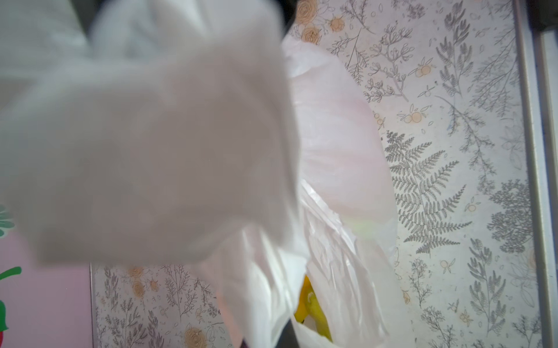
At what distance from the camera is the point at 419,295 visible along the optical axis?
0.257 m

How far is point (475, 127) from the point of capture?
242 mm

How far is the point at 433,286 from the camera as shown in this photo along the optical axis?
25.3 cm

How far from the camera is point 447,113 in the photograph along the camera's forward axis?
0.249 metres

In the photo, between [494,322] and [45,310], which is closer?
[494,322]

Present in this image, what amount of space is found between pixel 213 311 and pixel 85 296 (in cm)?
31.7

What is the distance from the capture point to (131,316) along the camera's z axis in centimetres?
38.0

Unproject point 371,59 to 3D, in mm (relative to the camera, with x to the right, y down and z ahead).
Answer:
(140, -161, 272)

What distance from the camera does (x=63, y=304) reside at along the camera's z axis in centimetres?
38.7

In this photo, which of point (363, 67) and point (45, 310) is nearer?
point (363, 67)

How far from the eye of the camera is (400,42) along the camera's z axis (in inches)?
10.34

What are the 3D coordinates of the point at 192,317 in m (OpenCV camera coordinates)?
(-0.138, 0.222, 0.345)

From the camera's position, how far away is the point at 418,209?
10.14 inches

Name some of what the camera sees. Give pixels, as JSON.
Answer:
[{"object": "bag handle", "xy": [150, 136]}, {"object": "yellow banana", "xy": [311, 304]}]

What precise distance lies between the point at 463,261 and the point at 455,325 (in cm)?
7.7

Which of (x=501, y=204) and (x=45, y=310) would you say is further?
(x=45, y=310)

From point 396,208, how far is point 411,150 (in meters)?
0.076

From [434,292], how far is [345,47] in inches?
13.13
